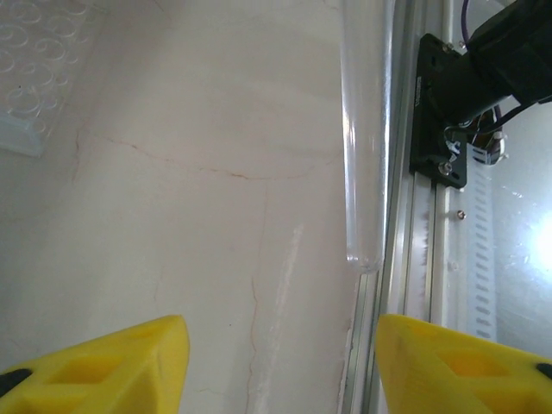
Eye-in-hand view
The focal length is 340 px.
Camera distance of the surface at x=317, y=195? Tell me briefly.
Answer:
Estimated at 28 centimeters.
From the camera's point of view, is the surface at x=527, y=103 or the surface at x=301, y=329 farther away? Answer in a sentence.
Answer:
The surface at x=527, y=103 is the farther one.
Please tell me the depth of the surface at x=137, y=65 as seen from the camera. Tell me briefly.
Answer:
25 centimeters.
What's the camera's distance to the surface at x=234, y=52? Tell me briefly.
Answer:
About 29 centimeters.
